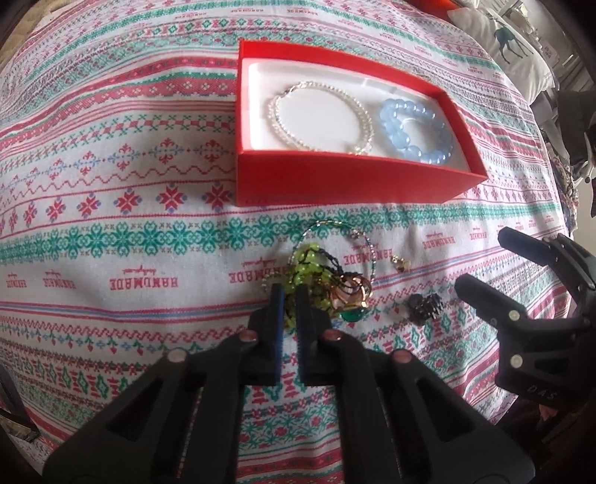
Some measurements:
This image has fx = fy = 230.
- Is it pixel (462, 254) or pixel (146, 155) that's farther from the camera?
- pixel (462, 254)
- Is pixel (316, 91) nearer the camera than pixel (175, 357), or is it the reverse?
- pixel (175, 357)
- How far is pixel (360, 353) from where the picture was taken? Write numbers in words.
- three inches
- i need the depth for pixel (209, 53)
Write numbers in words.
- six inches
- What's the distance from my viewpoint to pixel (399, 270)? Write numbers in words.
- six inches
